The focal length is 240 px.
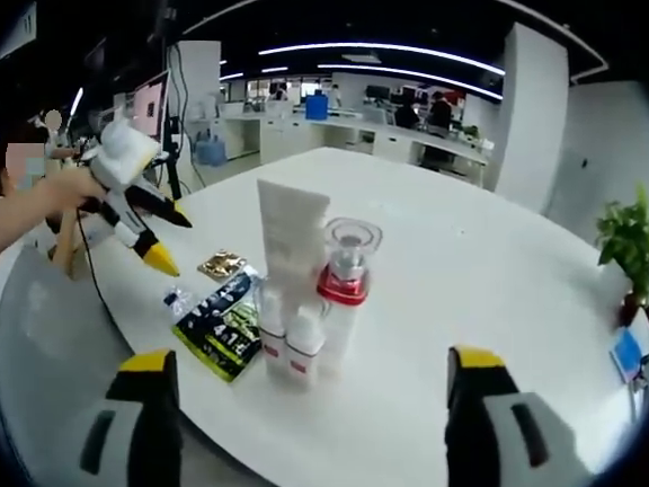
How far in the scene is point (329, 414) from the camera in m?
0.187

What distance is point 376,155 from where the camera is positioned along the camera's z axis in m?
2.253

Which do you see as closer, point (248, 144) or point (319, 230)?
point (319, 230)

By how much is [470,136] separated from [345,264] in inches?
199.79

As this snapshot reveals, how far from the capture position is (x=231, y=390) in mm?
197

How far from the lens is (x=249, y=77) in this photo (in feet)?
14.811

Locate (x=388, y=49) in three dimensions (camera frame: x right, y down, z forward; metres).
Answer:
(1.342, -3.899, 3.439)

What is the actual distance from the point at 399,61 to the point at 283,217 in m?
5.625

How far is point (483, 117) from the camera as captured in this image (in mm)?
3645

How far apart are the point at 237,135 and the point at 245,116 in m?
0.505

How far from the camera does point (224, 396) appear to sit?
190 millimetres

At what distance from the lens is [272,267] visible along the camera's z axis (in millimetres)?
191

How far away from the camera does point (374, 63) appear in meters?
4.060

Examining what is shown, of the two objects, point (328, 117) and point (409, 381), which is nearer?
point (409, 381)

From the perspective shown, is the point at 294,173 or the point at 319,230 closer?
the point at 319,230

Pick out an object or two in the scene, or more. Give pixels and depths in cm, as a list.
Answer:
- tall white tube (292, 239): 17.0 cm

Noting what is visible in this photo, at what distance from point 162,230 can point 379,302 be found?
1.516ft

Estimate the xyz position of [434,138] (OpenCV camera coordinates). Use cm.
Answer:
(141.9, -134.4, 258.8)
